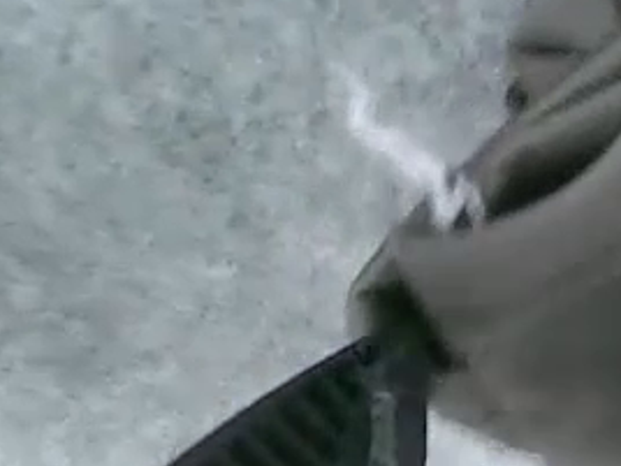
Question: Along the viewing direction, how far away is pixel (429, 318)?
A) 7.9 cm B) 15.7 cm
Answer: B

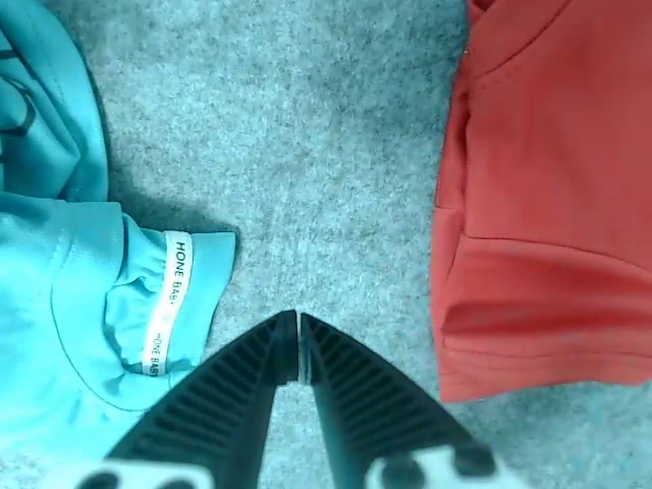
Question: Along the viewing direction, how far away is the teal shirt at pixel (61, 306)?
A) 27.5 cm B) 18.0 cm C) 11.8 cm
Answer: B

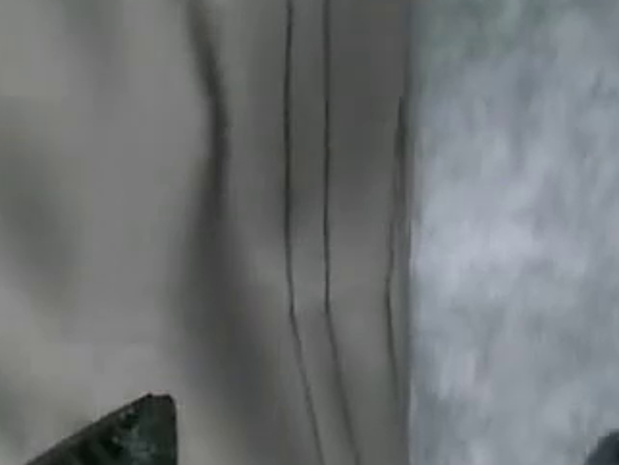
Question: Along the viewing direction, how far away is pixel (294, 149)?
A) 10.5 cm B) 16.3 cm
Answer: B

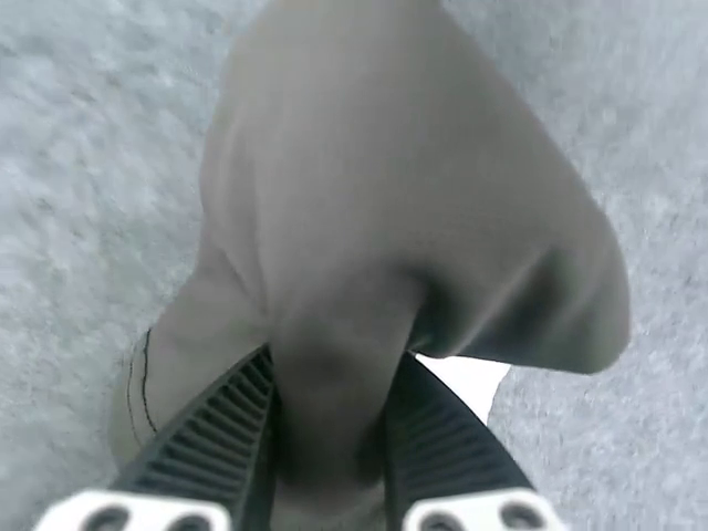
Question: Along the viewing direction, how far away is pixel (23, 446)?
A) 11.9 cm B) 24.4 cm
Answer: B

